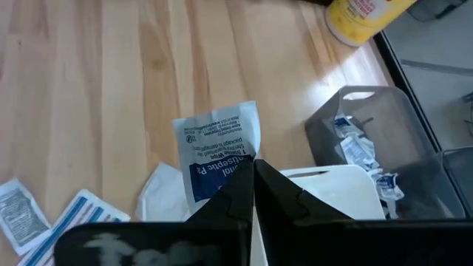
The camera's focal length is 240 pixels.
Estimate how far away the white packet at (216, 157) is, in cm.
12.0
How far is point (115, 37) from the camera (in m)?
0.310
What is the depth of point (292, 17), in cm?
46.3
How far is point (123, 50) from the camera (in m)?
0.307
